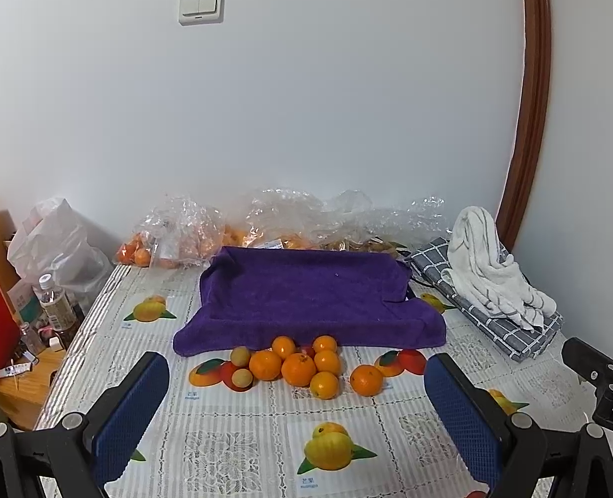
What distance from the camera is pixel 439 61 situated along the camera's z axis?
0.554 meters

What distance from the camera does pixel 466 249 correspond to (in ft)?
1.958

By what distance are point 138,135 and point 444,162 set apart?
2.304ft

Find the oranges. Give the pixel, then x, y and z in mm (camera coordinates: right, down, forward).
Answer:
(299,369), at (-8, 142, 345)

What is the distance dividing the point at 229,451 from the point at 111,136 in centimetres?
64.9

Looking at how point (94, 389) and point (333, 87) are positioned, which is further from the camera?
point (333, 87)

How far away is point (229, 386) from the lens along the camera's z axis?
0.343m

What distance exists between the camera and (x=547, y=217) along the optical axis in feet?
1.982

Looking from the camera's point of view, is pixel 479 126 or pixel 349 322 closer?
pixel 349 322

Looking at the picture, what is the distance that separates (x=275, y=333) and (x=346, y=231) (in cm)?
29.4

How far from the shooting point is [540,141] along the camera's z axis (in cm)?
59.4

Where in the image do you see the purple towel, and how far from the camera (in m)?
(303, 300), 0.502 m

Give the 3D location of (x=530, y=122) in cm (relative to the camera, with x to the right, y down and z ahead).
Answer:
(58.0, -33.8, 59.3)

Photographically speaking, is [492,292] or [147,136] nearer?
[492,292]

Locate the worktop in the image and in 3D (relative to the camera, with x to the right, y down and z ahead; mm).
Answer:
(253, 460), at (-54, 217, 259)

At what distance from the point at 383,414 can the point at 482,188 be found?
651mm

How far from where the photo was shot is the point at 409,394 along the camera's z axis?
0.352m

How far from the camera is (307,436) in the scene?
0.964 feet

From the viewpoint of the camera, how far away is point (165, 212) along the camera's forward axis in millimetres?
559

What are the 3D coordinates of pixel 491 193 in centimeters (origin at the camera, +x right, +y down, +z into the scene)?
(50.4, -15.9, 72.3)
